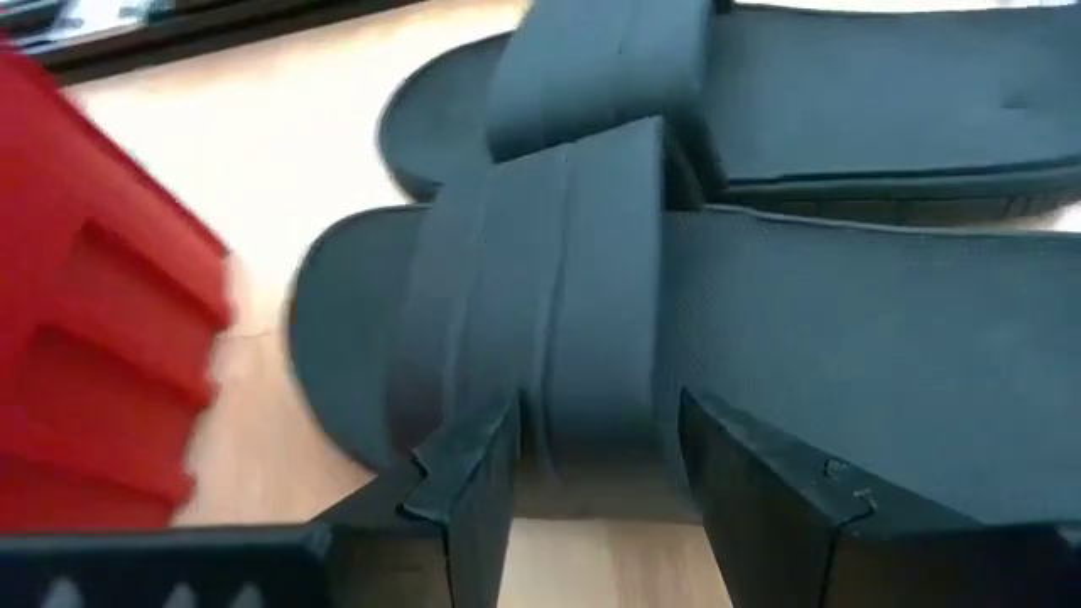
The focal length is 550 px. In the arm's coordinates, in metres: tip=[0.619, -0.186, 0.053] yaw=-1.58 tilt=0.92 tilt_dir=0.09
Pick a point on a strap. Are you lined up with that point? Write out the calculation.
Strap: at (602, 66)
Spot straight below the gripper: (595, 405)
Offset right in the picture: about 0.007 m
Offset up in the picture: about 0.100 m
Picture right, in the arm's axes = (cos(yaw), sin(yaw)) = (cos(-1.58), sin(-1.58)) = (-0.009, -1.000)
Picture up, in the arm's axes = (-sin(yaw), cos(yaw)) = (1.000, -0.009)
Move = offset right * picture right + offset up * picture up = 0.007 * (-0.009, -1.000) + 0.100 * (1.000, -0.009) = (0.100, -0.008) m
Target = tip + move = (0.619, -0.186) + (0.100, -0.008) = (0.719, -0.194) m
Distance to move = sqrt(0.100^2 + (-0.008)^2) = 0.100 m
Lined up (within 0.02 m)? 0.100 >= 0.02, so no
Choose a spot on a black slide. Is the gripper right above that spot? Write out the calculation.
Black slide: at (880, 335)
Spot straight below the gripper: (595, 405)
Offset right in the picture: about 0.073 m
Offset up in the picture: about 0.027 m
Picture right, in the arm's axes = (cos(yaw), sin(yaw)) = (cos(-1.58), sin(-1.58)) = (-0.009, -1.000)
Picture up, in the arm's axes = (-sin(yaw), cos(yaw)) = (1.000, -0.009)
Move = offset right * picture right + offset up * picture up = 0.073 * (-0.009, -1.000) + 0.027 * (1.000, -0.009) = (0.026, -0.073) m
Target = tip + move = (0.619, -0.186) + (0.026, -0.073) = (0.645, -0.259) m
Distance to move = sqrt(0.026^2 + (-0.073)^2) = 0.077 m
Lined up (within 0.02 m)? 0.077 >= 0.02, so no
